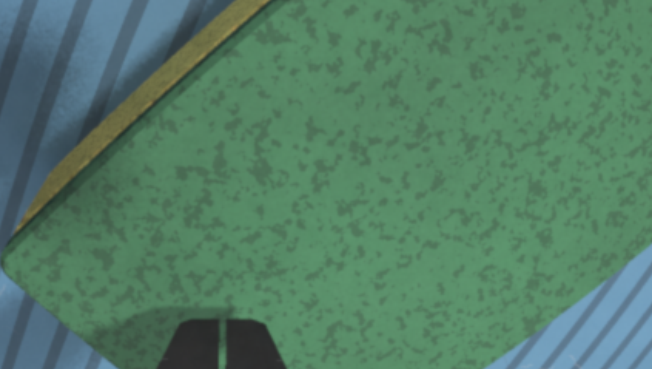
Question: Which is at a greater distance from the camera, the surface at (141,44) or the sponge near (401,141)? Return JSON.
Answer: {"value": "surface at (141,44)"}

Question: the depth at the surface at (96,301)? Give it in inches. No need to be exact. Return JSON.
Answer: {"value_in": 4}

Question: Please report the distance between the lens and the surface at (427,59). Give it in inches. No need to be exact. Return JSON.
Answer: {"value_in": 3}

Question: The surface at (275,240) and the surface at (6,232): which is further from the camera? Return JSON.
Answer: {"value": "surface at (6,232)"}

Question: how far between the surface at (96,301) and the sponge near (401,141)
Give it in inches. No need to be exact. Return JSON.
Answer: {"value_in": 2}

